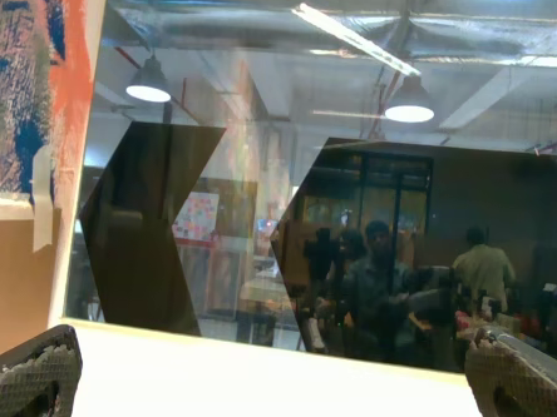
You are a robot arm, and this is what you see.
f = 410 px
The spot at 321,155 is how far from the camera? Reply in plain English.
The spot at 321,155 sits about 81.2 cm away.

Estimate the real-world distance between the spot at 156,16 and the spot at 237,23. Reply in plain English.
roughly 18.2 cm

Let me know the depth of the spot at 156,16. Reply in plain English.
It's about 86.2 cm away.

